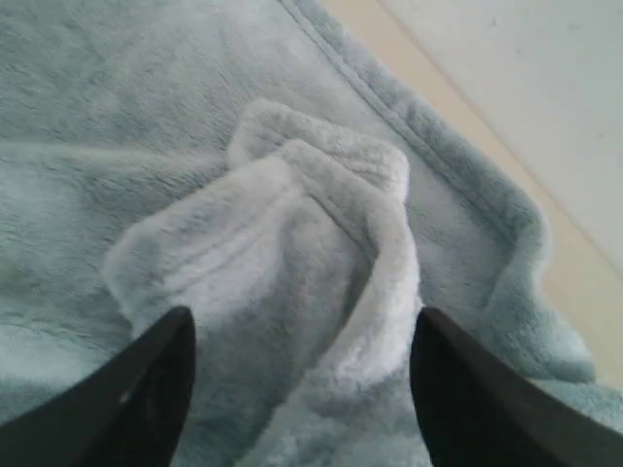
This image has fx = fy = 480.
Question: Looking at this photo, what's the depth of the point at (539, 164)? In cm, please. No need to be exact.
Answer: The point at (539, 164) sits about 29 centimeters away.

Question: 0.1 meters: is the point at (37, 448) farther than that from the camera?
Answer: no

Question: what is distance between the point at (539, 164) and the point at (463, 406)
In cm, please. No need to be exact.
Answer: Roughly 23 centimeters in a straight line.

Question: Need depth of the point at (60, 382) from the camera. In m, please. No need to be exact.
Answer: Roughly 0.15 meters from the viewpoint.

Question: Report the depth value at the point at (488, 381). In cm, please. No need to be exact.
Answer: Approximately 8 centimeters.

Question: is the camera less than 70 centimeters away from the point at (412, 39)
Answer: yes

